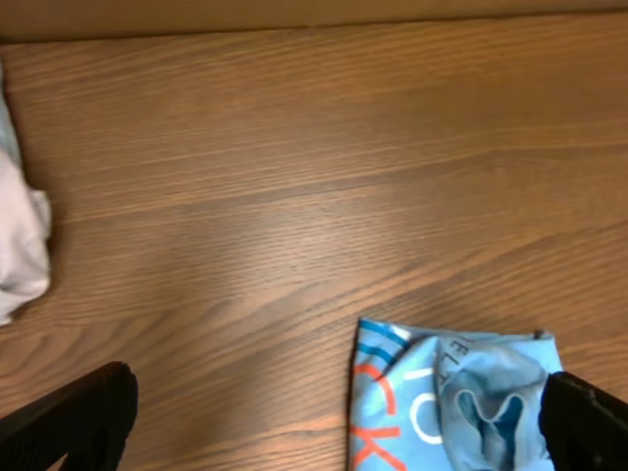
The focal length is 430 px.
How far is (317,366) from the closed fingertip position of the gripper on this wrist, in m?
0.306

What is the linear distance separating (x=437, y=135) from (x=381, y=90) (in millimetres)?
75

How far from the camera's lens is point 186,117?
403 millimetres

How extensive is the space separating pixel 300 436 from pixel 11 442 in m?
0.349

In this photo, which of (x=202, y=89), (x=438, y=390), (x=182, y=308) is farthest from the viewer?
(x=202, y=89)

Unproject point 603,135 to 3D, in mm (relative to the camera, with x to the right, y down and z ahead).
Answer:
(342, -118, 476)

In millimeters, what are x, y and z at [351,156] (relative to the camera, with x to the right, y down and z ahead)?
(38, -79, 423)

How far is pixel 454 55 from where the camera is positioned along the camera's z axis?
1.504ft

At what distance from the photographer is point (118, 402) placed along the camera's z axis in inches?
3.61

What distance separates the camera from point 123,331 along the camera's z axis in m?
0.368

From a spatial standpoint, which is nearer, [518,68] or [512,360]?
[512,360]

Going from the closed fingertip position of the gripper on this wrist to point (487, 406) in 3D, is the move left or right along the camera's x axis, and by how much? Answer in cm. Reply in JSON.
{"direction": "right", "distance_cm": 13.2}

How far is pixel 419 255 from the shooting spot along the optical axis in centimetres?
41.9

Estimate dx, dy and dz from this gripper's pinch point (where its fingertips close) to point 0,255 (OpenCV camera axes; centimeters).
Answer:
(-21.3, -2.0, 19.9)

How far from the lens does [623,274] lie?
0.454 m

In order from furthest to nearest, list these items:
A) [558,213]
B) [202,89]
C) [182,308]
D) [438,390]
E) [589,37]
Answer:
[589,37] > [558,213] > [202,89] > [182,308] > [438,390]

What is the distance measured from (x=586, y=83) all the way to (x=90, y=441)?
586mm

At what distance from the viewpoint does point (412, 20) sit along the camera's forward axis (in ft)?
1.485

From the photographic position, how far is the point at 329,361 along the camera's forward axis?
391mm

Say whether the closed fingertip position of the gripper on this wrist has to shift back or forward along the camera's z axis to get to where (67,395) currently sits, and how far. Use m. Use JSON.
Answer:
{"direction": "back", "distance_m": 0.017}

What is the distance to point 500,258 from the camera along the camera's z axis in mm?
433

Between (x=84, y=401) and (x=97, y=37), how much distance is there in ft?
1.346

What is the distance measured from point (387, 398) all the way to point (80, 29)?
0.412 m

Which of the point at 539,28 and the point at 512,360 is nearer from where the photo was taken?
the point at 512,360

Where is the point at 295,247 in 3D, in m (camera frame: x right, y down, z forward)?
(-0.017, 0.012, 0.401)

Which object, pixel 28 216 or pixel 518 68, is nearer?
pixel 28 216

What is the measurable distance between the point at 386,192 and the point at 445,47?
0.598ft
